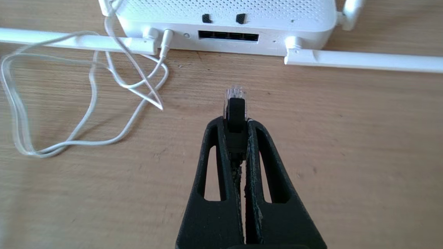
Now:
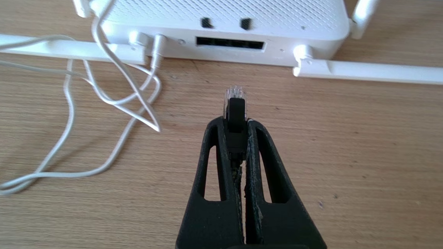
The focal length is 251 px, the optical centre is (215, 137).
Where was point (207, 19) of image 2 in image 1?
[207, 15]
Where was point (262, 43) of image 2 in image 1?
[257, 35]
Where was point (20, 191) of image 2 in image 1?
[55, 155]
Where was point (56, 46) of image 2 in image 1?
[83, 40]
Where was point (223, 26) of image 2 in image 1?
[221, 20]
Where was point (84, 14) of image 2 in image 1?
[107, 14]
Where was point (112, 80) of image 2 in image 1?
[128, 68]
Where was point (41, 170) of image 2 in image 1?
[71, 139]
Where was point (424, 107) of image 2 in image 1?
[409, 94]
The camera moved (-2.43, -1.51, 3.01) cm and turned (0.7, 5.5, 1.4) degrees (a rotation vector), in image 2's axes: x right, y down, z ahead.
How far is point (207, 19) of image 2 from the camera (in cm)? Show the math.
Match in image 1: (207, 15)
Lens distortion: small
Without the rotation = (207, 15) rotated by (-0.7, -5.5, -1.4) degrees = (180, 18)
Disparity in x = 180 − 207 = -27 px
Pixels from centre = 180 − 215 = -35 px
Depth = (focal length × move right − pixels from centre × move ahead) ÷ disparity = (251 × (-2.43) − (-35) × 3.01) ÷ (-27) = (-609.93 − (-105.35)) ÷ (-27) = -504.58 ÷ (-27) = 18.7 cm
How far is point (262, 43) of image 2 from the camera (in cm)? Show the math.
Match in image 1: (257, 35)
Lens distortion: small
Without the rotation = (257, 35) rotated by (-0.7, -5.5, -1.4) degrees = (230, 39)
Disparity in x = 230 − 262 = -32 px
Pixels from centre = 230 − 215 = 15 px
Depth = (focal length × move right − pixels from centre × move ahead) ÷ disparity = (251 × (-2.43) − 15 × 3.01) ÷ (-32) = (-609.93 − 45.15) ÷ (-32) = -655.08 ÷ (-32) = 20.5 cm
